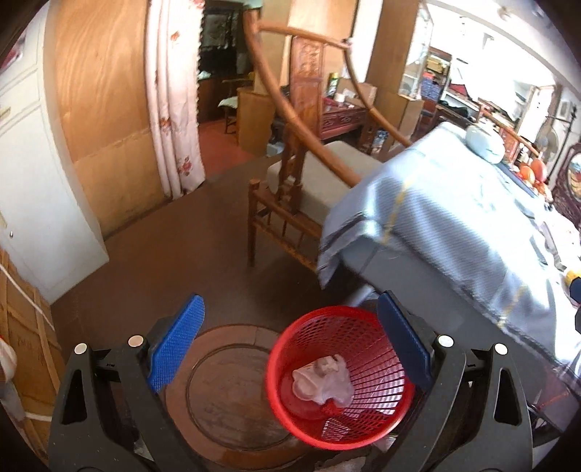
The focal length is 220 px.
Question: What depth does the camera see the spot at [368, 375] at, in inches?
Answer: ~12.4 inches

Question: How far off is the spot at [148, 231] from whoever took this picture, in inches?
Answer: ~42.9 inches

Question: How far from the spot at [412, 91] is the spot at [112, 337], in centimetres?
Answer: ~370.4 centimetres

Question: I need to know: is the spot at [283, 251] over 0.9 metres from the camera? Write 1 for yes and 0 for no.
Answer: 1

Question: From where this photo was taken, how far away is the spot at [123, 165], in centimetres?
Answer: ~100.7 centimetres

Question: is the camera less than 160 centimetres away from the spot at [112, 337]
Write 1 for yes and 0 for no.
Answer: 1

